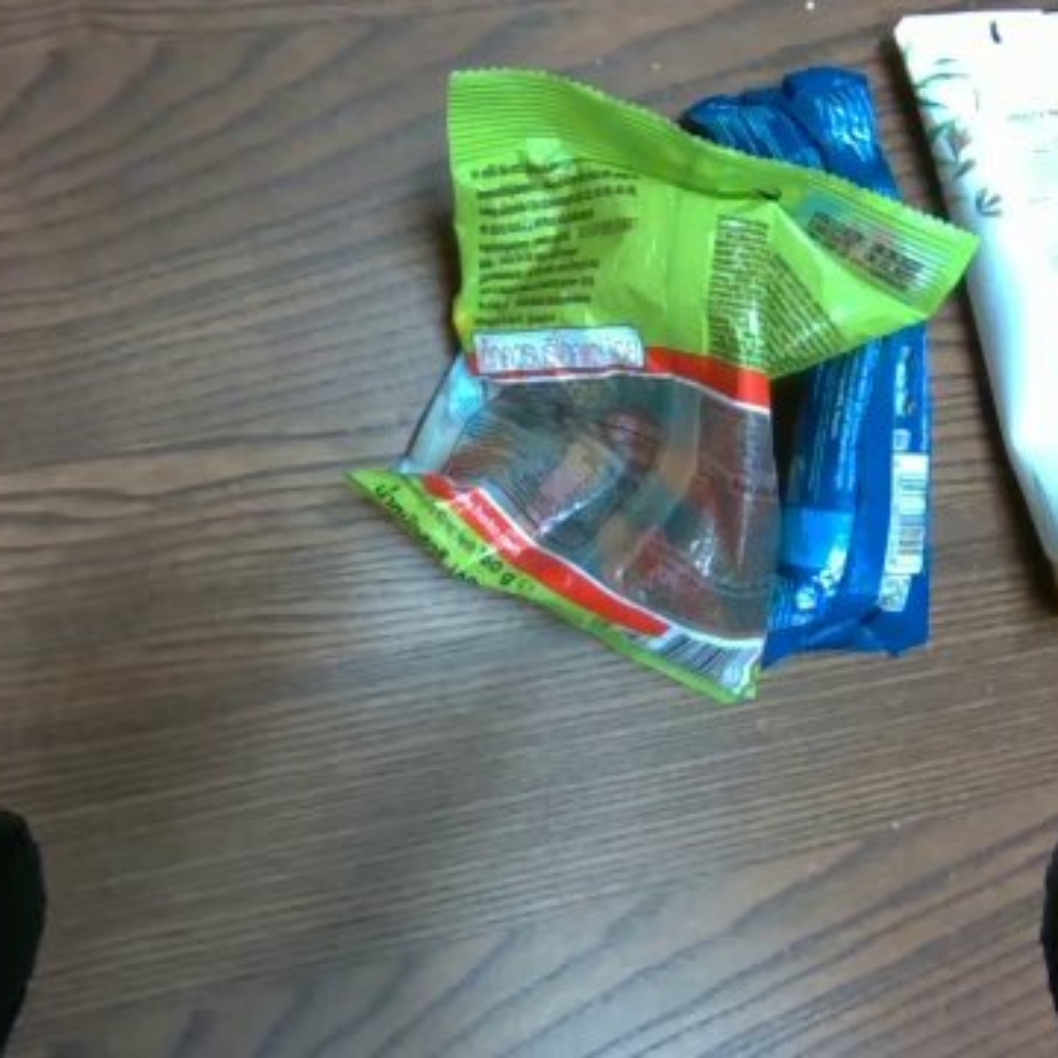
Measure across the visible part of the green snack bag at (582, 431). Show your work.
Actual span ≈ 12.9 cm
Opposite edges: (506, 589), (720, 147)
Span in pixels = √((720 - 506)² + (589 - 147)²) = 491 px
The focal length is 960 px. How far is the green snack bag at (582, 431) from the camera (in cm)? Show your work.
Depth = focal length · actual span / span in pixels = 960 · 12.9 / 491 = 25.2 cm
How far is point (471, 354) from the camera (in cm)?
27.8
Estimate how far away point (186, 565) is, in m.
0.280
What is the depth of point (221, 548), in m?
0.282
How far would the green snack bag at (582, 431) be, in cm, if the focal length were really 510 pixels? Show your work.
Depth = focal length · actual span / span in pixels = 510 · 12.9 / 491 = 13.4 cm
